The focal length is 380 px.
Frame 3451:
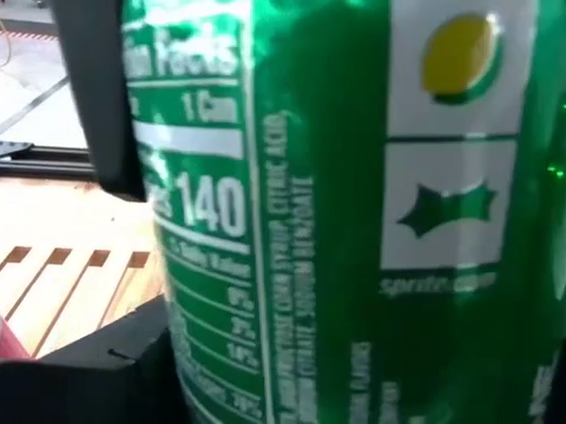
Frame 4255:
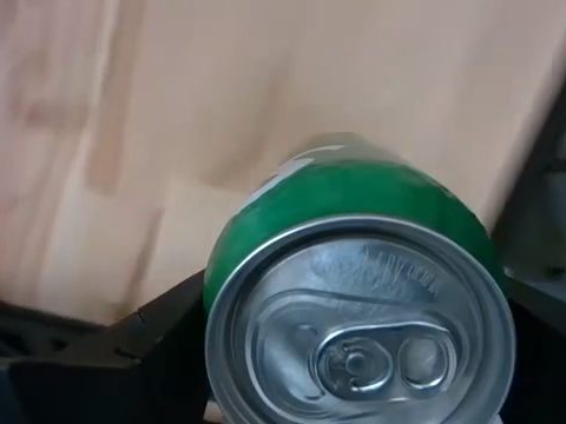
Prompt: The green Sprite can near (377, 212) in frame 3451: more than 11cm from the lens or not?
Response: no

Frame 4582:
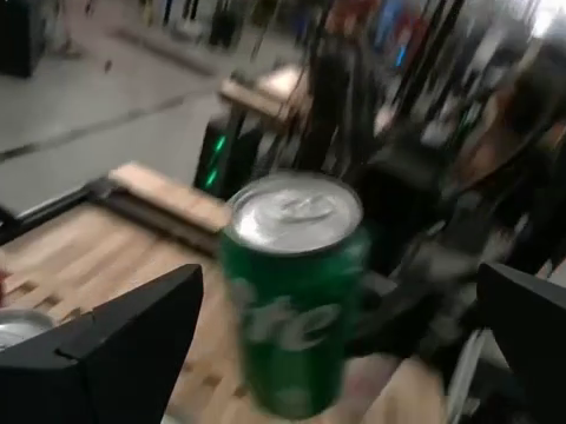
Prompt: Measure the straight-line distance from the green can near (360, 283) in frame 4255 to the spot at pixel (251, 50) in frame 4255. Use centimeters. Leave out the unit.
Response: 16

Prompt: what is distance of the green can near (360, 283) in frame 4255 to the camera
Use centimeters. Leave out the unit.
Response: 7

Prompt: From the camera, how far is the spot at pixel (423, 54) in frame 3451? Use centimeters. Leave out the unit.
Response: 4

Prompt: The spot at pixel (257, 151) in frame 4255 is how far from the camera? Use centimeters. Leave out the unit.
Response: 21

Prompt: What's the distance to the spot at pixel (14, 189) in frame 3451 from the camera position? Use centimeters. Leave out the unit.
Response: 61

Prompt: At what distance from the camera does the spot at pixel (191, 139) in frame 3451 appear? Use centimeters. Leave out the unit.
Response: 5

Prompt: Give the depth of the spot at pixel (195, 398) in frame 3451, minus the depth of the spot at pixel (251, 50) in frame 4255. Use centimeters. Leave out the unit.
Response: -13

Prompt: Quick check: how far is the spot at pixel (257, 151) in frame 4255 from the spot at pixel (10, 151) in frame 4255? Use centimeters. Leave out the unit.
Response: 13

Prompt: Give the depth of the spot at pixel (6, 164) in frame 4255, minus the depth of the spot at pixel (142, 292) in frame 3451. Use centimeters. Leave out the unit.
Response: -4

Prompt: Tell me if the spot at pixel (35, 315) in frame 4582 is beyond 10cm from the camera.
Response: yes

